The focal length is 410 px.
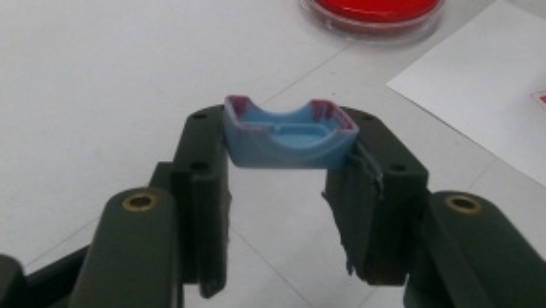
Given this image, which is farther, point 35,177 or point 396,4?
point 396,4

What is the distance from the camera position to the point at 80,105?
19.6 cm

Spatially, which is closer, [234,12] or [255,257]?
[255,257]

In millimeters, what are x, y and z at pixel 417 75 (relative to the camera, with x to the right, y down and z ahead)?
(72, -39, 213)

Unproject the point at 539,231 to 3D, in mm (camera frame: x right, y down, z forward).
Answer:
(101, 30, 160)

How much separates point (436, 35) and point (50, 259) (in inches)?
8.58

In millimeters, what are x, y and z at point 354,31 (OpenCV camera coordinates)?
(43, -65, 228)

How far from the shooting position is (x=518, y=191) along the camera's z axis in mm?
171

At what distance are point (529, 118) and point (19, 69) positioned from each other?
0.827ft

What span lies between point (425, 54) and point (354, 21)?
0.133 feet

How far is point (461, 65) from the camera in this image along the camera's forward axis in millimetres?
218

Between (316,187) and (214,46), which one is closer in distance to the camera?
(316,187)

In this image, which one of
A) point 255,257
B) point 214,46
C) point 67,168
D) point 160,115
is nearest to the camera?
point 255,257

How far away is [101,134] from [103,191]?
32mm

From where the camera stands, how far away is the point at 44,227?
155 mm

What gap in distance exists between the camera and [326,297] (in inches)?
5.59

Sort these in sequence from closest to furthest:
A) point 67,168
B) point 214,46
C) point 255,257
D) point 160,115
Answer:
point 255,257, point 67,168, point 160,115, point 214,46

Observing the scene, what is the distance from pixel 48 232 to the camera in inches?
6.06

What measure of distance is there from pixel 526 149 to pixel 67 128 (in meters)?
0.205

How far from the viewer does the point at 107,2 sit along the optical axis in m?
0.249

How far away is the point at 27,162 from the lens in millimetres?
174

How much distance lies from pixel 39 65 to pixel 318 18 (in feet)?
0.504

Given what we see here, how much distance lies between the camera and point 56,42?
8.88 inches
